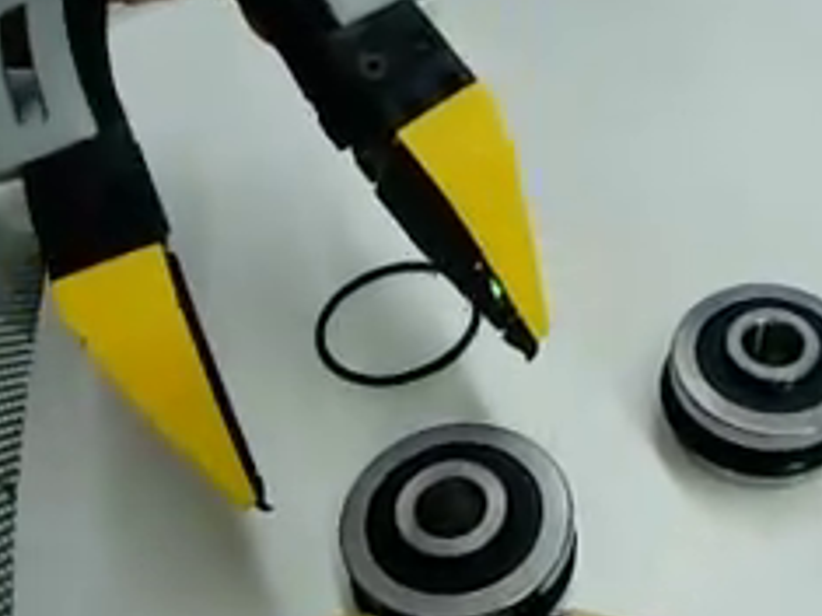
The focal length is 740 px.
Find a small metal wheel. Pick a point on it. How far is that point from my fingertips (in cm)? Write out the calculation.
Where the fingertips would meet: at (463, 608), depth: about 12.5 cm
Small metal wheel: at (459, 540), depth: about 11.6 cm
Forward = object depth - fingertip depth = 11.6 - 12.5 = -0.9 cm
Right of the fingertips: about -0.1 cm
Down from the fingertips: about -1.8 cm
Total distance = sqrt(forward^2 + right^2 + down^2) = sqrt((-0.9)^2 + (-0.1)^2 + (-1.8)^2) = 2.0 cm
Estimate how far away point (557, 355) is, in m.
0.17
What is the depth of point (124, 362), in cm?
11.0
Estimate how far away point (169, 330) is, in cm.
11.2
